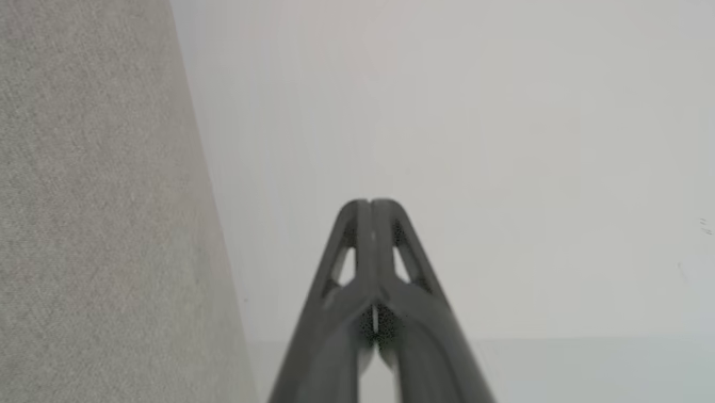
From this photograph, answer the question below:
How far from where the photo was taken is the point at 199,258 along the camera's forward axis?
395 millimetres

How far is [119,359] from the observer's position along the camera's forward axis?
0.908 ft

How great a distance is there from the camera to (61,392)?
23.3 centimetres

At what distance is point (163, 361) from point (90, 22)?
0.200 meters

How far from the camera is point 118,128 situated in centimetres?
27.0

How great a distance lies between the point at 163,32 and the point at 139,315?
17.0cm

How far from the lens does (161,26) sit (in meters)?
0.323

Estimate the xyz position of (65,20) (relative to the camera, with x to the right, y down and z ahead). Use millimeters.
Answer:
(-126, -78, 221)

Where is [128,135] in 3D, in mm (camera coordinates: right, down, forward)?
(-121, -35, 280)

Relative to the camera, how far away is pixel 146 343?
0.308 meters

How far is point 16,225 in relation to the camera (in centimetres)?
20.0

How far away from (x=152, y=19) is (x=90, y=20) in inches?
2.82

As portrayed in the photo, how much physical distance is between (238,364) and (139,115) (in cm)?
28.4

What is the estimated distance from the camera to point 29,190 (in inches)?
8.07

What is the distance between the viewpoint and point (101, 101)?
25.3cm

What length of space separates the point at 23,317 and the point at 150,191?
0.367ft

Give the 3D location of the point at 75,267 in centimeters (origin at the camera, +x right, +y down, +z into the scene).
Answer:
(-12.2, 2.8, 23.6)
